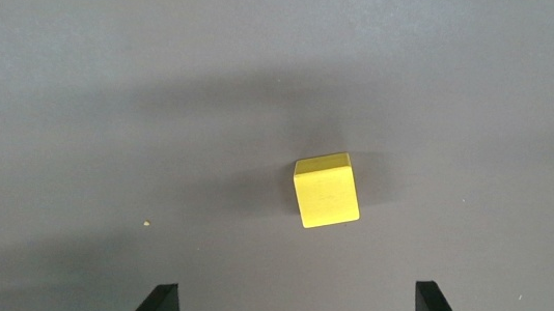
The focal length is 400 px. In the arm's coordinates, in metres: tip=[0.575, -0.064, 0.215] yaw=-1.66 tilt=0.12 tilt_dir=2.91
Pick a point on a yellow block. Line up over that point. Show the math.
Yellow block: pixel (325, 188)
Going straight down, the gripper lands at: (313, 152)
Error right in the image ~ 0.011 m
Error up in the image ~ -0.019 m
Image right, in the arm's axes = (cos(yaw), sin(yaw)) = (cos(-1.66), sin(-1.66)) = (-0.089, -0.996)
Image up, in the arm's axes = (-sin(yaw), cos(yaw)) = (0.996, -0.089)
Move = error right * image right + error up * image up = 0.011 * (-0.089, -0.996) + (-0.019) * (0.996, -0.089) = (-0.020, -0.009) m
Goal = tip + move = (0.575, -0.064) + (-0.020, -0.009) = (0.555, -0.073) m
Length of the move = sqrt((-0.020)**2 + (-0.009)**2) = 0.022 m
Lined up before moving (within 0.02 m)? 0.022 >= 0.02, so no
